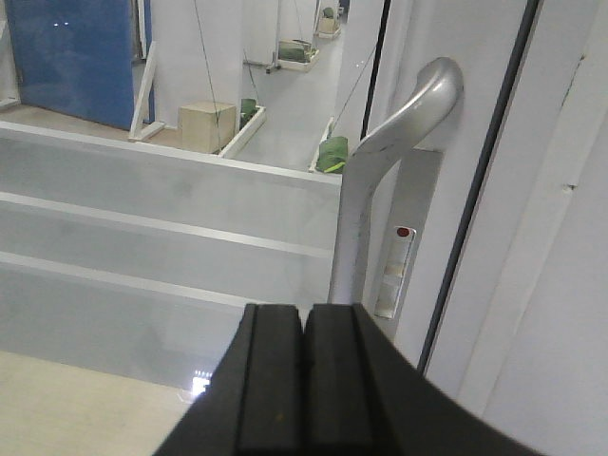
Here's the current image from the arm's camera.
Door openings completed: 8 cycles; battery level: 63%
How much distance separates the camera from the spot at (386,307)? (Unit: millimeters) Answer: Looks like 373 mm.
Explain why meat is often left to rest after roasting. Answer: Resting lets the juices settle back through the meat, so less is lost when it is carved.
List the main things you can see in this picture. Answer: There is a curved grey handle, white horizontal bars, a tan box, some green items, a blue panel and a black gripper.
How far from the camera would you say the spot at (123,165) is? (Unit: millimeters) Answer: 367 mm or so.
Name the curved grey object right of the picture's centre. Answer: A handle
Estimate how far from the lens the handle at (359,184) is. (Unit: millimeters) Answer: Looks like 293 mm.
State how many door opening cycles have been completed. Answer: 8 door opening cycles have been completed.
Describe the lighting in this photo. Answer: The scene is brightly and fairly evenly lit, while the gripper at the bottom looks very dark.
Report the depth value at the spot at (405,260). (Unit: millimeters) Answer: Looks like 359 mm.
